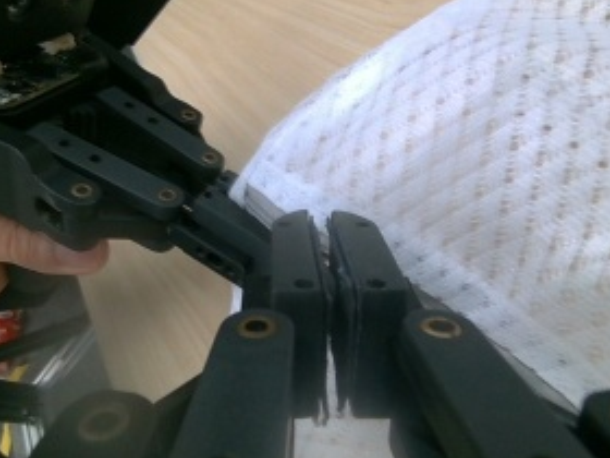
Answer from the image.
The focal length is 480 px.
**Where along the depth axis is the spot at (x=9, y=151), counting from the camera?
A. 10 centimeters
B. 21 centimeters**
A

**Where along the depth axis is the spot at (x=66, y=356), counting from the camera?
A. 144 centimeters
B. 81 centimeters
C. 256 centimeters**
A

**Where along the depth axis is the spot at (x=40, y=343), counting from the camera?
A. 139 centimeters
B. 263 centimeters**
A

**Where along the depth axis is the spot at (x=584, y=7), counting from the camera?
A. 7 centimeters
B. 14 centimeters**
B

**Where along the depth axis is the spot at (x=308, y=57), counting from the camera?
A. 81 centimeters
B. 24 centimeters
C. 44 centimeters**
B

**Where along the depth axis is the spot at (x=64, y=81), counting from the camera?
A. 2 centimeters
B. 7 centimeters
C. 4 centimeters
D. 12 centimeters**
D

